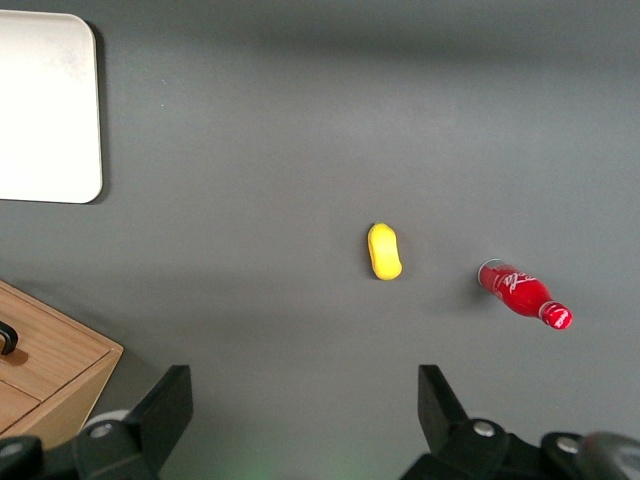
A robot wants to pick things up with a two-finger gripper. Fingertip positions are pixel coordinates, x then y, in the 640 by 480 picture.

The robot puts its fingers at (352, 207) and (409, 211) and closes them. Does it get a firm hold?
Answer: No

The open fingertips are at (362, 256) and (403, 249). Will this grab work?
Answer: Yes

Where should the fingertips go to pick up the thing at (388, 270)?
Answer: [[363, 254], [401, 246]]

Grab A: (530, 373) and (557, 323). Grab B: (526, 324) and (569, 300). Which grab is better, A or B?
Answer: B

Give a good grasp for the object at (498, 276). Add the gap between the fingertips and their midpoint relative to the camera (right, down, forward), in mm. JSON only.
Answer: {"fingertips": [[525, 333], [557, 280]], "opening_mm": 73, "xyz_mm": [258, 80, 456]}

